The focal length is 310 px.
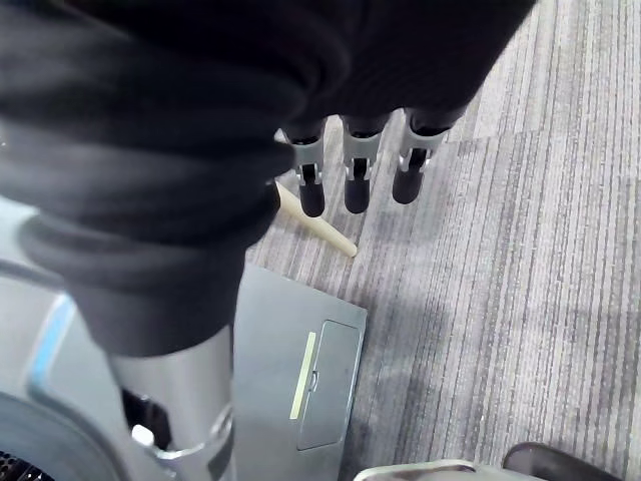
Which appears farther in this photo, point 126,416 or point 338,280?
point 338,280

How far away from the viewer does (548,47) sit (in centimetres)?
48.8

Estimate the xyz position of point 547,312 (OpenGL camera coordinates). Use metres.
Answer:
(0.290, -0.068, -0.381)

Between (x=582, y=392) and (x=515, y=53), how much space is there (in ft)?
1.687

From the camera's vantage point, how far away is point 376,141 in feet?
0.491

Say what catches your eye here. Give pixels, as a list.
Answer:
- wooden chair leg [315, 226]

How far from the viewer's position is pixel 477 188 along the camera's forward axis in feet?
1.572

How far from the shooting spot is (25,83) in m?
0.041

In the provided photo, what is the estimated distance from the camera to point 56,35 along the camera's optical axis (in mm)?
39

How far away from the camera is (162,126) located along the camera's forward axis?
0.046 m

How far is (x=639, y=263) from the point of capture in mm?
345

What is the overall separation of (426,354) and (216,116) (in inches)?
18.06

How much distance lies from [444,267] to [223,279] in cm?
45.7

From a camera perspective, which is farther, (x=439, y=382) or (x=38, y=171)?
(x=439, y=382)

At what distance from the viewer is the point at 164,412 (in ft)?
0.243

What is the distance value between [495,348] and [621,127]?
324 mm

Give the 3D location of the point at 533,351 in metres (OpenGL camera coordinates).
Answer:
(0.270, -0.113, -0.376)

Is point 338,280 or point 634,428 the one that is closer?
point 634,428
